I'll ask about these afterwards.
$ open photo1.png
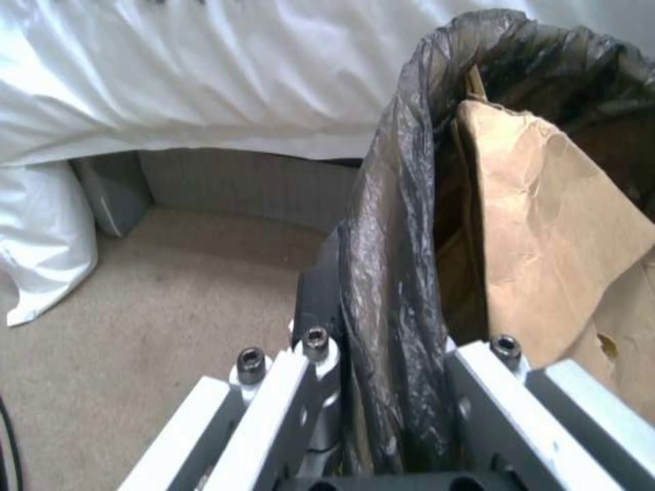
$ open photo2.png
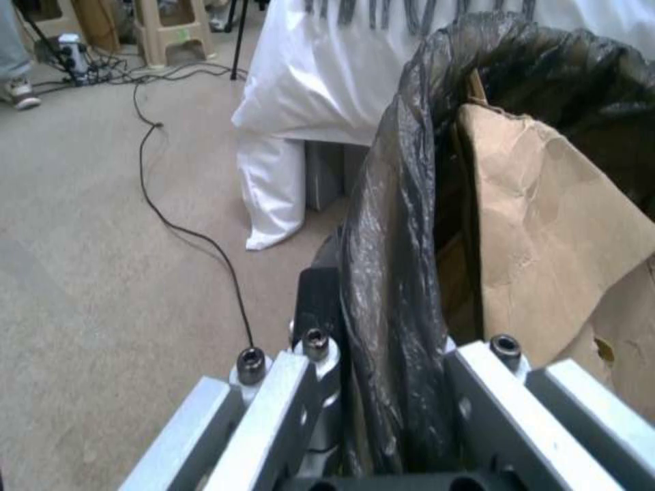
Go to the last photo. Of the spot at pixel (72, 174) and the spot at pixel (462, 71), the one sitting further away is the spot at pixel (72, 174).
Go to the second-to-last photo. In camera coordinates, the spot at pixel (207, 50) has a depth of 46 cm.
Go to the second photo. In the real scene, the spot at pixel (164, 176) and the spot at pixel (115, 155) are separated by 24 cm, point to point.
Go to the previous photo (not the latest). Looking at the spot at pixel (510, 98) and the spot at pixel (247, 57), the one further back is the spot at pixel (247, 57).
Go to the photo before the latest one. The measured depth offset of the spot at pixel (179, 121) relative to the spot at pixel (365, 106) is 8 cm.
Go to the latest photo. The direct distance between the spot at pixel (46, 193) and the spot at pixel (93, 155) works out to 20 cm.
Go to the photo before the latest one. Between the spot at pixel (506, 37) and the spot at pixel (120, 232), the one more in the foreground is the spot at pixel (506, 37).
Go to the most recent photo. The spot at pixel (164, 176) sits 109 cm from the camera.
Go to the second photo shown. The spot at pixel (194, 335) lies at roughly 68 cm from the camera.
